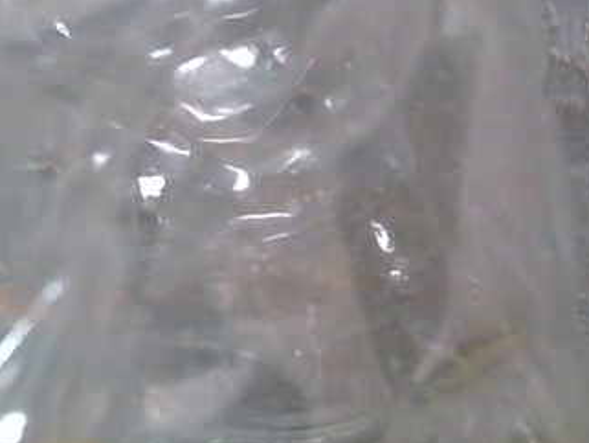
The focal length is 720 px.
depth to the spot at <123, 335>:
16 cm
depth at the spot at <44, 363>:
16 cm
distance camera to the spot at <228, 342>:
15 cm
depth to the spot at <33, 368>:
16 cm
distance from the spot at <294, 164> to the spot at <123, 335>:
5 cm
